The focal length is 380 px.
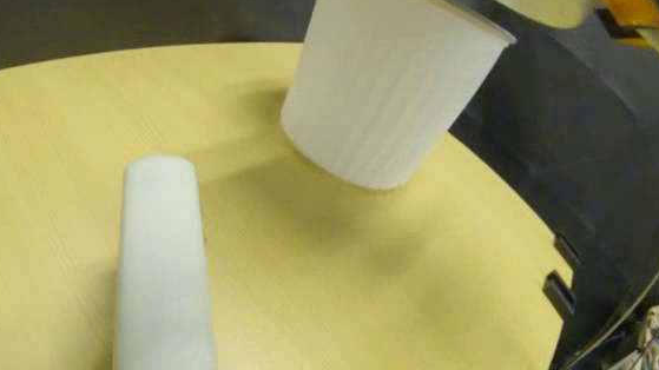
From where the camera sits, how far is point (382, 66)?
1.003 ft

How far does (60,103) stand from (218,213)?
22.3cm

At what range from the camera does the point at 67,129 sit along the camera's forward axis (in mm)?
283

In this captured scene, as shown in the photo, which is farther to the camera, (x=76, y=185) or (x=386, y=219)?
(x=386, y=219)

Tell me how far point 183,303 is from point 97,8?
448 mm

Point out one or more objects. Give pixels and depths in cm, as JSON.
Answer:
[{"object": "bin", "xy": [384, 79], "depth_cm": 31.3}, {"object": "small broom", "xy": [162, 279], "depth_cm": 11.5}]

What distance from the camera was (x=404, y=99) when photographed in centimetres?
32.4

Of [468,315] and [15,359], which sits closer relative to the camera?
[15,359]

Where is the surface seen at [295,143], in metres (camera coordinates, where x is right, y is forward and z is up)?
(-0.036, 0.407, 0.051)

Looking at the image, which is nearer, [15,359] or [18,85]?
[15,359]

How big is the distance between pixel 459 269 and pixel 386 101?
218 mm

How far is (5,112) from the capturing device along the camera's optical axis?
260 millimetres

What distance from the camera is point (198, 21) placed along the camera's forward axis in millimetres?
498

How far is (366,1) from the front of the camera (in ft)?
0.894

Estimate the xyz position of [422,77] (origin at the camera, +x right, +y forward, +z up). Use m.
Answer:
(0.088, 0.305, 0.101)

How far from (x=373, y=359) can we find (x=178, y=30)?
20.90 inches

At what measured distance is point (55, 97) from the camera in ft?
1.014

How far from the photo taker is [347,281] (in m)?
0.308
